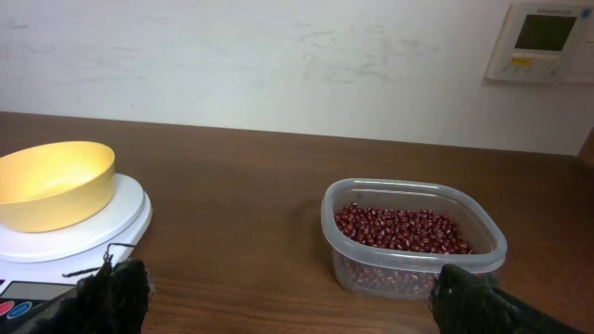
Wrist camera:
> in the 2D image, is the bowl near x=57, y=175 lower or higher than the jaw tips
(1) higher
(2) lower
1
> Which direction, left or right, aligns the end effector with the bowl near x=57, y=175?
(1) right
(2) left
2
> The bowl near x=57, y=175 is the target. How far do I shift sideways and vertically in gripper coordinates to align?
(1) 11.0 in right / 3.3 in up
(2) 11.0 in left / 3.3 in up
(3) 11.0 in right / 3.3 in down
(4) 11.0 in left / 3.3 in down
4
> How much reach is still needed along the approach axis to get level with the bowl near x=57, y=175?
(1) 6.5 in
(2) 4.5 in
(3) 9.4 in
3
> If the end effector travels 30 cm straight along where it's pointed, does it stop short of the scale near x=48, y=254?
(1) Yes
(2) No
2
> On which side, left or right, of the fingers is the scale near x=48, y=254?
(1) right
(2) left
2
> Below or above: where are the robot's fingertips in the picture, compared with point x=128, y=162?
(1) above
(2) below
2
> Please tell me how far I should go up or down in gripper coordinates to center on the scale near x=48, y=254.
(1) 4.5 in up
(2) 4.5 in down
2
